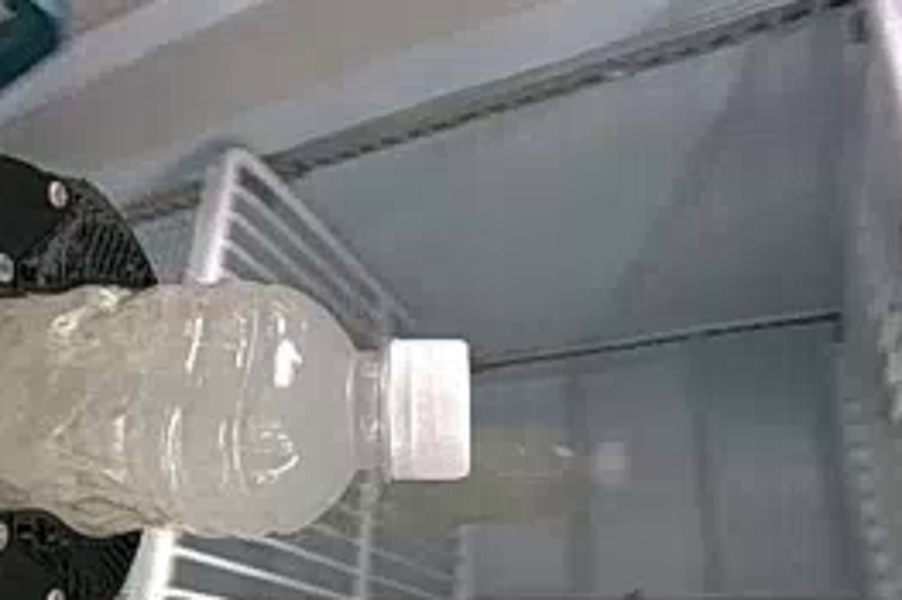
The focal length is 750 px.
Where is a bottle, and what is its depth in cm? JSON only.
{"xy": [183, 409], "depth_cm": 14.1}
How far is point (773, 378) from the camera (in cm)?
55.0
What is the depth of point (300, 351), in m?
0.146
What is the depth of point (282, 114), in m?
0.367
